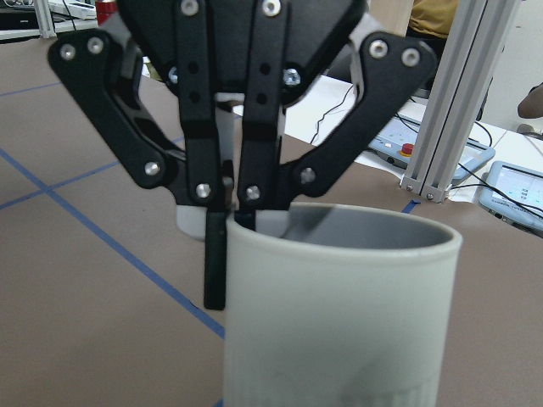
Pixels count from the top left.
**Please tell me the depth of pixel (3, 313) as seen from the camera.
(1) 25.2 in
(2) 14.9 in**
2

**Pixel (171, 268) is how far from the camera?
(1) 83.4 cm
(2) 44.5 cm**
2

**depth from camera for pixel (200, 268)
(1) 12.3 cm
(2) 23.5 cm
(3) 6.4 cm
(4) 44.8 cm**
4

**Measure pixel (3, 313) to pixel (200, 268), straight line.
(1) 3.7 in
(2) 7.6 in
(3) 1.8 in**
2

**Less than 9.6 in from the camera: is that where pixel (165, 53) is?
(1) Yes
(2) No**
1

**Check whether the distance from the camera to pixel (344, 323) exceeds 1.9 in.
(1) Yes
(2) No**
1

